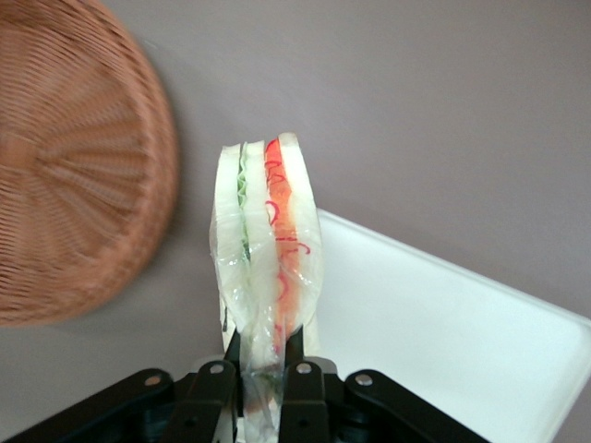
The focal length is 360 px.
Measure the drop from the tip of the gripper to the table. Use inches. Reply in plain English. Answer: I'd estimate 8 inches.
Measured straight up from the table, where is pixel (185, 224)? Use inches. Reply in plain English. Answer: Its height is 0 inches.
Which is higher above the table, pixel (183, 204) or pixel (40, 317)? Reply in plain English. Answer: It's pixel (40, 317).
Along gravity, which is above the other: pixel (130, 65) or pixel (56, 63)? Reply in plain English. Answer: Pixel (130, 65) is higher.
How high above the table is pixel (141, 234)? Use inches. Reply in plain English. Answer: Its height is 2 inches.
